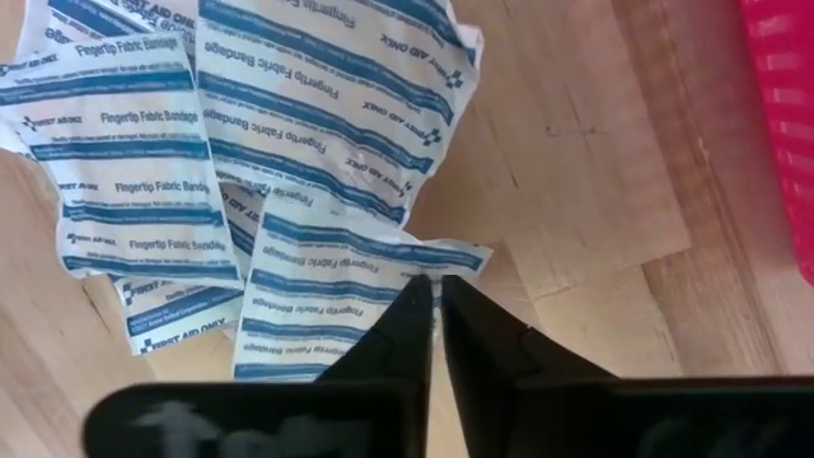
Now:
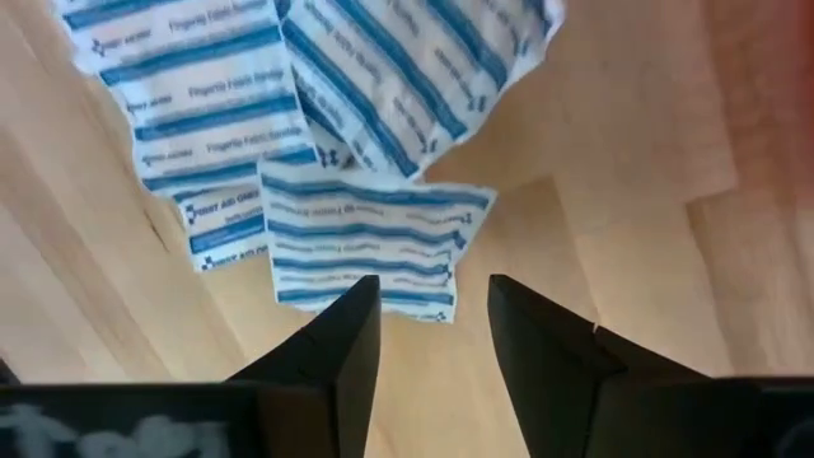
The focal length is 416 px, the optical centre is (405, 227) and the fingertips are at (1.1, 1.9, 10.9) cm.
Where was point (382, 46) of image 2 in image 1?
[306, 119]
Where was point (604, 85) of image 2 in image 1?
[548, 148]
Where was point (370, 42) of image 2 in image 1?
[292, 120]
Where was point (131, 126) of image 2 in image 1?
[59, 201]
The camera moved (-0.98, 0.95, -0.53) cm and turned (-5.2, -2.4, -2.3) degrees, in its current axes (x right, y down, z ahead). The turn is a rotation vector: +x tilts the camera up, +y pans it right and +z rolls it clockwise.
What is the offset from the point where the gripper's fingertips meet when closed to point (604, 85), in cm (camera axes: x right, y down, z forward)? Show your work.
Match in image 1: (548, 148)
Lens distortion: small
Corrected for the turn = (548, 148) rotated by (5.2, 2.4, 2.3) degrees = (575, 113)
Shift in x = 575 - 604 = -29 px
Pixels from centre = 575 - 405 = 170 px
Depth = (focal length * move right - pixels from centre * move ahead) / shift = (416 * (-0.98) - 170 * (-0.53)) / (-29) = (-407.68 - (-90.1)) / (-29) = -317.58 / (-29) = 11.0 cm
Right of the camera = (x - centre x) * depth / focal length = (604 - 405) * 11.0 / 416 = 5.3 cm
Down from the camera = (y - centre y) * depth / focal length = (85 - 227) * 11.0 / 416 = -3.8 cm
Offset = (right, down, depth) - fingertips = (5.3, -3.8, 11.0) - (1.1, 1.9, 10.9) = (4.2, -5.7, 0.1) cm
Would closing now pinch that exact spot? no
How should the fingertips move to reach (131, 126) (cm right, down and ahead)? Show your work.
Match in image 1: (59, 201)
Lens distortion: small
Corrected for the turn = (59, 201) rotated by (5.2, 2.4, 2.3) degrees = (86, 151)
Shift in x = 86 - 131 = -45 px
Pixels from centre = 86 - 405 = -319 px
Depth = (focal length * move right - pixels from centre * move ahead) / shift = (416 * (-0.98) - (-319) * (-0.53)) / (-45) = (-407.68 - 169.07) / (-45) = -576.75 / (-45) = 12.8 cm
Right of the camera = (x - centre x) * depth / focal length = (131 - 405) * 12.8 / 416 = -8.4 cm
Down from the camera = (y - centre y) * depth / focal length = (126 - 227) * 12.8 / 416 = -3.1 cm
Offset = (right, down, depth) - fingertips = (-8.4, -3.1, 12.8) - (1.1, 1.9, 10.9) = (-9.5, -5.0, 1.9) cm
Would closing now pinch that exact spot? no
